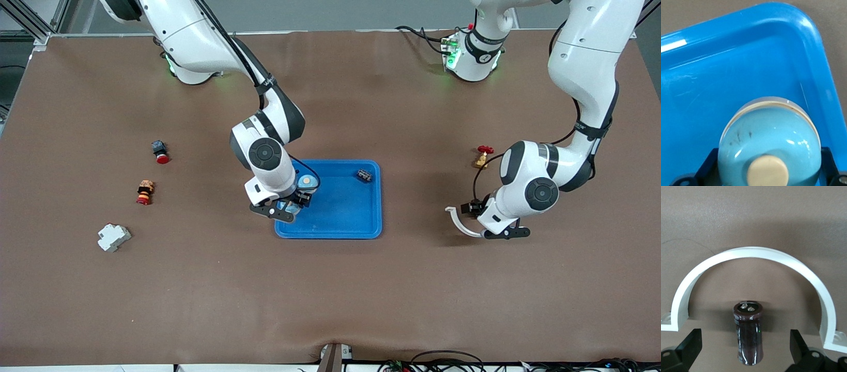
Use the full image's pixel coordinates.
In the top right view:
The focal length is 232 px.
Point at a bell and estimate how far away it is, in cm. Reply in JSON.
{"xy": [769, 158], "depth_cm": 11.4}
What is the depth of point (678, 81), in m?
0.207
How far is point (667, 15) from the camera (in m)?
0.202
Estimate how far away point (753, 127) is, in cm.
12.3
